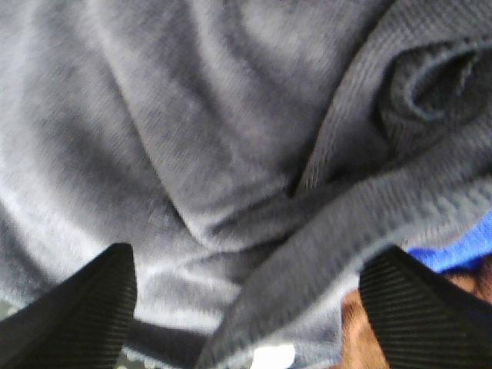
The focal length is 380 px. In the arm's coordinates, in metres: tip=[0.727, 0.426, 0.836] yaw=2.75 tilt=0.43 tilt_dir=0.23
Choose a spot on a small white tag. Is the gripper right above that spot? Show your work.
Small white tag: at (273, 356)
Going straight down, the gripper lands at: (265, 222)
Gap right in the picture ~ 0.011 m
Gap up in the picture ~ -0.057 m
Picture right, in the arm's axes = (cos(yaw), sin(yaw)) = (cos(2.75), sin(2.75)) = (-0.924, 0.382)
Picture up, in the arm's axes = (-sin(yaw), cos(yaw)) = (-0.382, -0.924)
Move = gap right * picture right + gap up * picture up = 0.011 * (-0.924, 0.382) + (-0.057) * (-0.382, -0.924) = (0.012, 0.057) m
Target = tip + move = (0.727, 0.426) + (0.012, 0.057) = (0.739, 0.483) m
Length of the move = sqrt(0.012**2 + 0.057**2) = 0.058 m
Lined up (within 0.02 m)? 0.058 >= 0.02, so no
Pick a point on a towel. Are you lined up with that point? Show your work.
Towel: at (193, 115)
Going straight down, the gripper lands at: (265, 222)
Gap right in the picture ~ -0.027 m
Gap up in the picture ~ 0.037 m
Picture right, in the arm's axes = (cos(yaw), sin(yaw)) = (cos(2.75), sin(2.75)) = (-0.924, 0.382)
Picture up, in the arm's axes = (-sin(yaw), cos(yaw)) = (-0.382, -0.924)
Move = gap right * picture right + gap up * picture up = -0.027 * (-0.924, 0.382) + 0.037 * (-0.382, -0.924) = (0.011, -0.045) m
Target = tip + move = (0.727, 0.426) + (0.011, -0.045) = (0.738, 0.381) m
Length of the move = sqrt(0.011**2 + (-0.045)**2) = 0.046 m
Lined up (within 0.02 m)? 0.046 >= 0.02, so no
